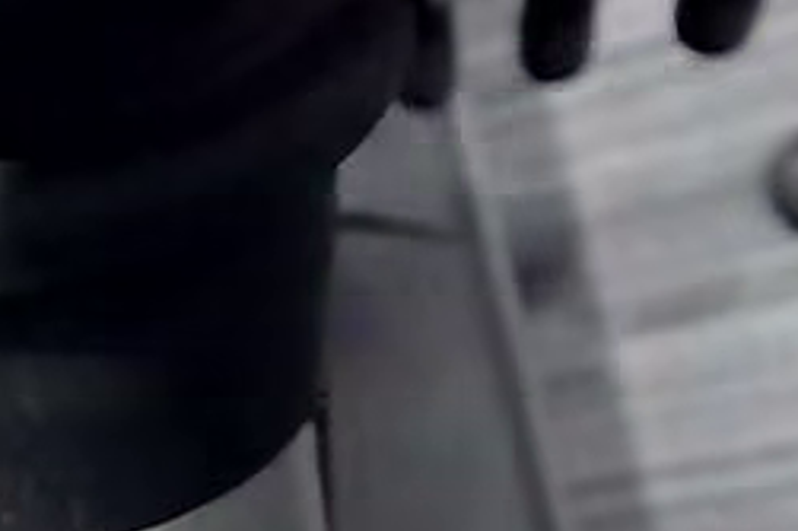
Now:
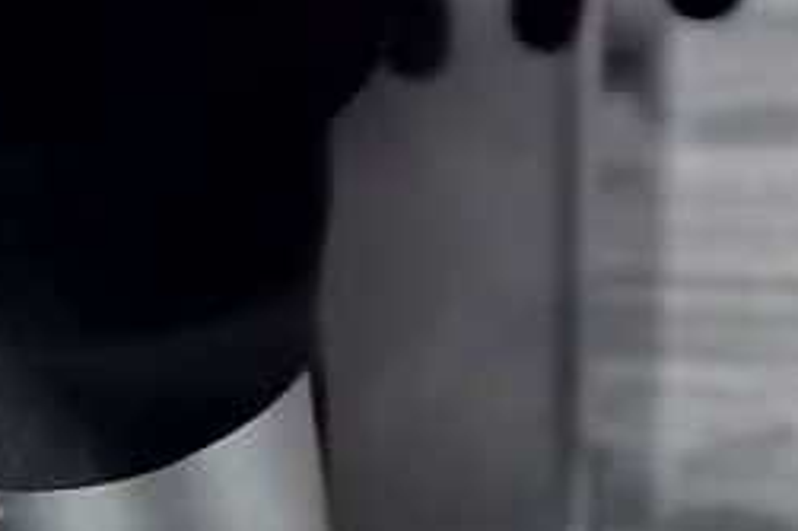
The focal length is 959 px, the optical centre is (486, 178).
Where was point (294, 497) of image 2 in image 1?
on the gripper
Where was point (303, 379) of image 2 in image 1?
on the gripper
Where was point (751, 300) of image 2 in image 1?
[737, 478]
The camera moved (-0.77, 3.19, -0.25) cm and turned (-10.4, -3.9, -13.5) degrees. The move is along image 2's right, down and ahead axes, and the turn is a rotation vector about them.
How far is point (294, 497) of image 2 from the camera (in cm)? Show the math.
Same point in image 1: it moves with the camera, so can't triangulate
Depth: about 8.0 cm
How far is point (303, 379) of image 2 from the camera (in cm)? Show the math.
Same point in image 1: it moves with the camera, so can't triangulate
Depth: about 7.7 cm
